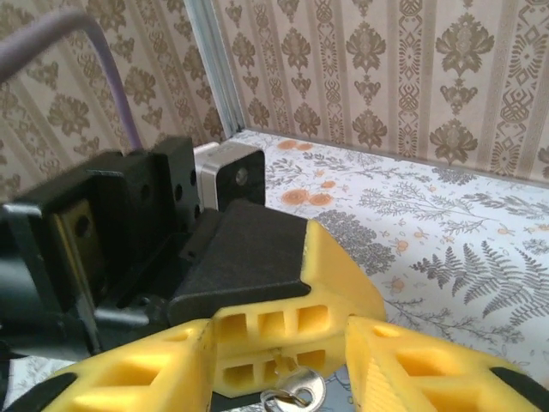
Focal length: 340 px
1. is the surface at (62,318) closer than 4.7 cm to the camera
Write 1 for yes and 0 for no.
0
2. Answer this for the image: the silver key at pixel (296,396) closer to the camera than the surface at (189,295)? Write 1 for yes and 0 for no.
0
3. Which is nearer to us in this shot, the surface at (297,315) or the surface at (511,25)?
The surface at (297,315).
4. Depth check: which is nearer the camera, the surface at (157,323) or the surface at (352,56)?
The surface at (157,323).
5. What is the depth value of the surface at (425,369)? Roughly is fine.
Around 7 cm.
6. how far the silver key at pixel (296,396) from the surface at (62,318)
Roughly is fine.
Around 8 cm.
